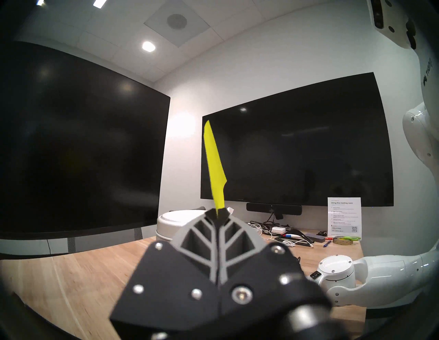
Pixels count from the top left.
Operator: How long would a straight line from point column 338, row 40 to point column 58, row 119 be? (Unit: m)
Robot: 1.98
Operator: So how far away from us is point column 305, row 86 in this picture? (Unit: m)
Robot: 1.29
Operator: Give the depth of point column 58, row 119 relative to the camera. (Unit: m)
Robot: 0.25
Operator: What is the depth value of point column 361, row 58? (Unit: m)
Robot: 1.08
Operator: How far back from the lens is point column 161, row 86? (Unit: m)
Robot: 2.85
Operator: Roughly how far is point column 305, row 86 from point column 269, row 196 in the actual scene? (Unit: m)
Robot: 0.97
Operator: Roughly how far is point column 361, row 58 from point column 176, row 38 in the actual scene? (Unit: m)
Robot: 2.18
